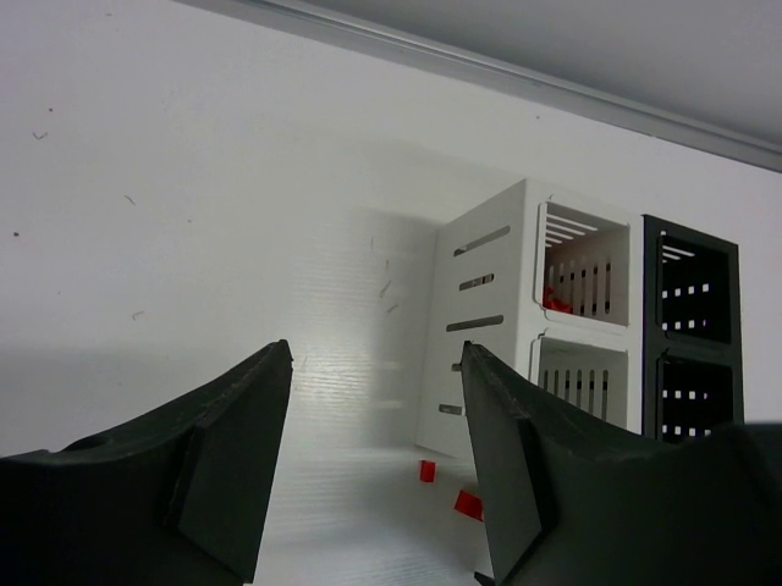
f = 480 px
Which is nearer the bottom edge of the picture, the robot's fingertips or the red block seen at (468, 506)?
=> The red block seen at (468, 506) is nearer the bottom of the picture than the robot's fingertips.
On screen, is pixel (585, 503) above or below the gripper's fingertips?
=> Pixel (585, 503) appears below the gripper's fingertips in the image.
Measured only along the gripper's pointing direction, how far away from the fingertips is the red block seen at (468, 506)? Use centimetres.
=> 3.7cm more.
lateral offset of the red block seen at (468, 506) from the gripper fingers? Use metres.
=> Looks like 0.067m to the right.
